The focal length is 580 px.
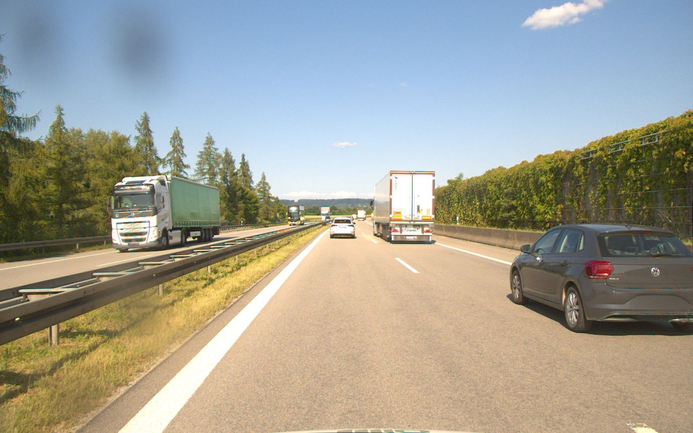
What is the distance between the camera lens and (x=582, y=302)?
7.90 m

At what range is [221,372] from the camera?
18.6 ft

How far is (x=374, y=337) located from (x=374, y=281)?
258 inches

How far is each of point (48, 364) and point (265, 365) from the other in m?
2.11

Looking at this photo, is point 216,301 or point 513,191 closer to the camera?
point 216,301

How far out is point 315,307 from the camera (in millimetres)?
9800

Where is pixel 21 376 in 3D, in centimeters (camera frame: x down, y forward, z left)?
(144, 538, 305)

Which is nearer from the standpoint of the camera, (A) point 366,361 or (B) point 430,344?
(A) point 366,361

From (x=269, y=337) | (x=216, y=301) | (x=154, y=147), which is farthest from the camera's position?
(x=154, y=147)

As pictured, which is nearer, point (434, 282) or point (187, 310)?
point (187, 310)

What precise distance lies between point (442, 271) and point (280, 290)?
6041 mm

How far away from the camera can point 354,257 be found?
22.2 m

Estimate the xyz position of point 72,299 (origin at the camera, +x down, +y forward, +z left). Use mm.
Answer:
(865, 6126, 2947)

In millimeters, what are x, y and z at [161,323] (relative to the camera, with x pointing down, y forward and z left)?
(1396, 7723, 2526)

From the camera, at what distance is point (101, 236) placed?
143 ft

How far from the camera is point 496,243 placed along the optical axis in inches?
1254

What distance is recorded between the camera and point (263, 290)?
11955 mm

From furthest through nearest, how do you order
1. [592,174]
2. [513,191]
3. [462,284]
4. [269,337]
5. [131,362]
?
1. [513,191]
2. [592,174]
3. [462,284]
4. [269,337]
5. [131,362]

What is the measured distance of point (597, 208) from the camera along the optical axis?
78.9 feet

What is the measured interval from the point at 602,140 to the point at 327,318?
1828 cm

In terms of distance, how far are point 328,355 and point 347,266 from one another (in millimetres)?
11381

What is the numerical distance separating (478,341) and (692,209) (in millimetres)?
13845

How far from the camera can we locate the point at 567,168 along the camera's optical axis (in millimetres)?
26709
